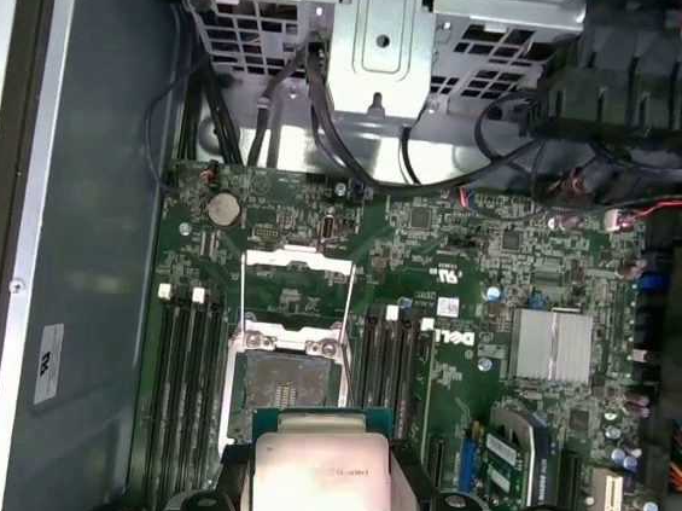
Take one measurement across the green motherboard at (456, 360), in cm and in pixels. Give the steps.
Actual span: about 30.0 cm
Opposite edges: (145, 335), (627, 375)
Span in the image = sqrt((627 - 145)^2 + (375 - 335)^2) = 484 px
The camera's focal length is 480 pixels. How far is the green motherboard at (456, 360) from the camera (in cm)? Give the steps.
Distance = focal length * actual span / span in the image = 480 * 30.0 / 484 = 29.8 cm
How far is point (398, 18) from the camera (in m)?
0.22
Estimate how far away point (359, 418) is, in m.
0.16
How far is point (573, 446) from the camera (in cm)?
29.2
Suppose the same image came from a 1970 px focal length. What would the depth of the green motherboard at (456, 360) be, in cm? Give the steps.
Distance = focal length * actual span / span in the image = 1970 * 30.0 / 484 = 122.1 cm
